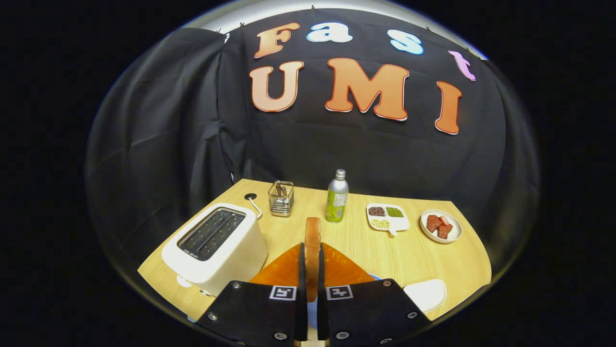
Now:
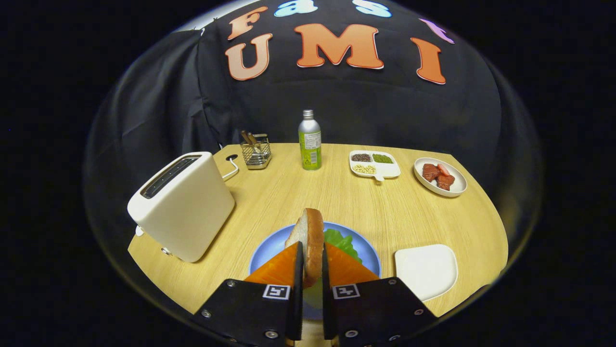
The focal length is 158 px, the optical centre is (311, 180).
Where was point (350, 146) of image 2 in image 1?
[365, 198]
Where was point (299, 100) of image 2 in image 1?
[320, 143]
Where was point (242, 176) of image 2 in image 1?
[267, 221]
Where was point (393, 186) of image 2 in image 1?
[403, 237]
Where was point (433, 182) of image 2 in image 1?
[434, 232]
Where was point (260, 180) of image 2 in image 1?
[287, 229]
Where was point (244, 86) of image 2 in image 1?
[266, 118]
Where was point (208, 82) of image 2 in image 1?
[227, 105]
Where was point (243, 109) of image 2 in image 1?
[261, 142]
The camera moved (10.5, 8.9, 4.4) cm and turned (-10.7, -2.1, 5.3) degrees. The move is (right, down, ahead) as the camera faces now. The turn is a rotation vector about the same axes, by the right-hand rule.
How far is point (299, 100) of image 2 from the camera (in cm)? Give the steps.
In image 1: (320, 143)
Lens distortion: too large to triangulate
Depth by eye ≈ 64.0 cm
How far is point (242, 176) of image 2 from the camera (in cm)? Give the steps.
In image 1: (267, 221)
Lens distortion: too large to triangulate
Depth by eye ≈ 48.2 cm
